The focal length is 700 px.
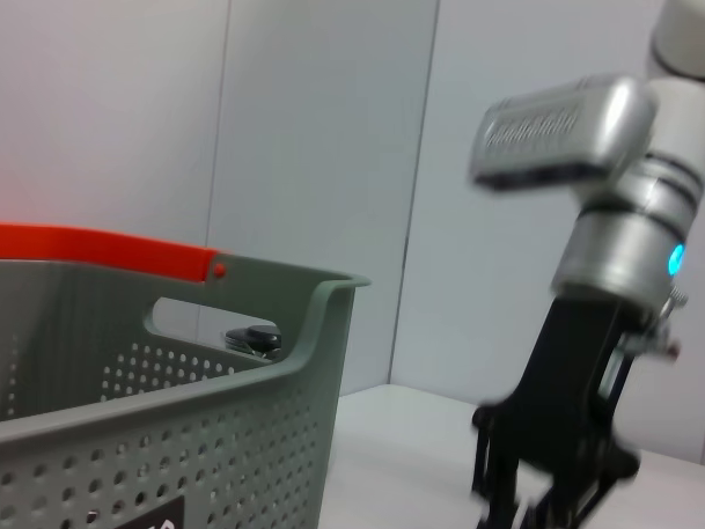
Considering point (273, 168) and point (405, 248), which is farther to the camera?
point (405, 248)

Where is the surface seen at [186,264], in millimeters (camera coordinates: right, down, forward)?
(-108, 0, 458)

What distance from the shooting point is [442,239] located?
0.937 m

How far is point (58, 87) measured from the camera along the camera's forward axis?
0.484 metres

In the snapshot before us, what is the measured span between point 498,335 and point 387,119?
307 mm

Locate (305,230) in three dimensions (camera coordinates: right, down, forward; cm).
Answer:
(-5.1, -3.6, 75.2)

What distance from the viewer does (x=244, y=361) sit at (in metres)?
0.443

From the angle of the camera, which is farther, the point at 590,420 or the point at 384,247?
the point at 384,247

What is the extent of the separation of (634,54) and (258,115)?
464 mm

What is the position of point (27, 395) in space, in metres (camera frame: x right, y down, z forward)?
(-0.218, 0.088, 0.471)

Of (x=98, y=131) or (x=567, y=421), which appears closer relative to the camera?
(x=567, y=421)

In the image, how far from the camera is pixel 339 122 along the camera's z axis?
779mm

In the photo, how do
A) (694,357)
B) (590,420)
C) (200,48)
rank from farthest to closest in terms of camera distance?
1. (694,357)
2. (200,48)
3. (590,420)

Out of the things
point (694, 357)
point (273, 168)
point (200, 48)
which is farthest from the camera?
point (694, 357)

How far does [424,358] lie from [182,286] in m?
0.544

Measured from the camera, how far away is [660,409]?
832 mm

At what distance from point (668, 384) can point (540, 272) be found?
193mm

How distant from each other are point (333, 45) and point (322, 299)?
494mm

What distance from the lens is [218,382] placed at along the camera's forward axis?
0.872 ft

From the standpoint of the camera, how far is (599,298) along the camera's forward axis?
0.411 metres

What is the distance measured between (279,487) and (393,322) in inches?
24.97

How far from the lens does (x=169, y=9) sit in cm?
55.8

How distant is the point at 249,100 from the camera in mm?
650
